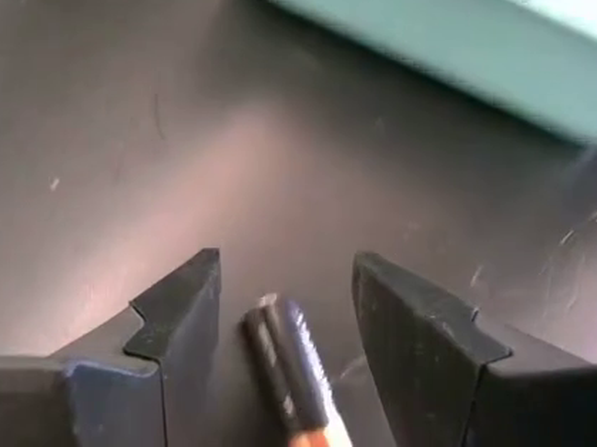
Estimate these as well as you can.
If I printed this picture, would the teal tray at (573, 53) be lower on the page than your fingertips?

No.

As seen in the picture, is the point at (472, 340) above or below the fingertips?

Below.

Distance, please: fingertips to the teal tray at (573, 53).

Roughly 0.15 m.

